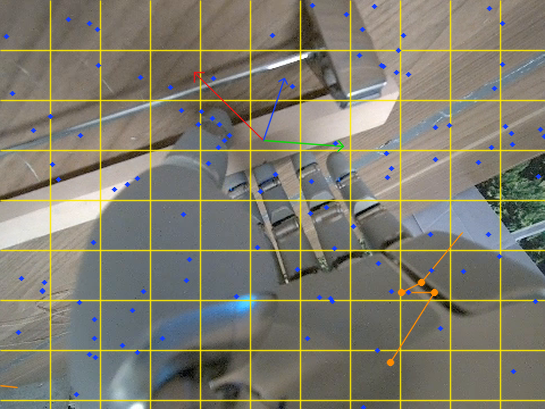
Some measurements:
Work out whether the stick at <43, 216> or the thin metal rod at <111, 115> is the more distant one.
stick
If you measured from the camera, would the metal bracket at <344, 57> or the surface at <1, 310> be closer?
metal bracket at <344, 57>
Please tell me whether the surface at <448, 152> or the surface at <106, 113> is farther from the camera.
surface at <448, 152>
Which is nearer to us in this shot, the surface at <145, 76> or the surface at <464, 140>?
surface at <145, 76>
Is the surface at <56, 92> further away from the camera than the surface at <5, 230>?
no
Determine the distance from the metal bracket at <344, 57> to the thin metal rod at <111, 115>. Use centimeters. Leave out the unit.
10.9
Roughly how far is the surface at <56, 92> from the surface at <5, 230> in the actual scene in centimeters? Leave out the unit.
9.7
